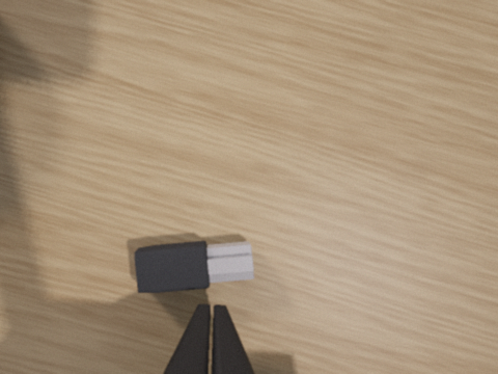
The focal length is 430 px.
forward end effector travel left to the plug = 1.2 centimeters
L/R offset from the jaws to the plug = left 0.7 centimeters
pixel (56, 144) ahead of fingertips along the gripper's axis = 4.5 centimeters
